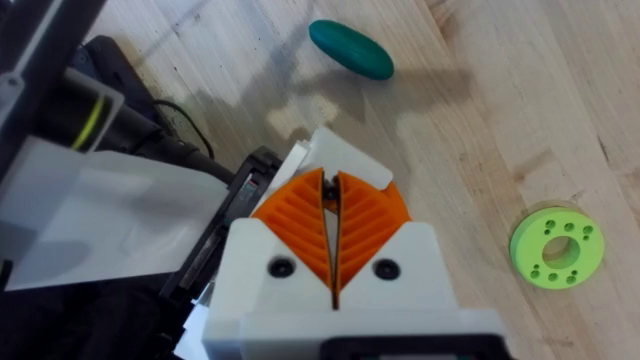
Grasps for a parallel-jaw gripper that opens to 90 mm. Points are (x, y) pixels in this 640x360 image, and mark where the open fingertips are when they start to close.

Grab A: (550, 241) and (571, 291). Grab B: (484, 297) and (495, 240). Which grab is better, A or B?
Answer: A

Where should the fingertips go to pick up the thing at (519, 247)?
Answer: [[498, 258], [555, 247]]

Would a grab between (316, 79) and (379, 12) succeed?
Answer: Yes

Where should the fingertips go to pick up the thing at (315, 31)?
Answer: [[339, 77], [365, 23]]

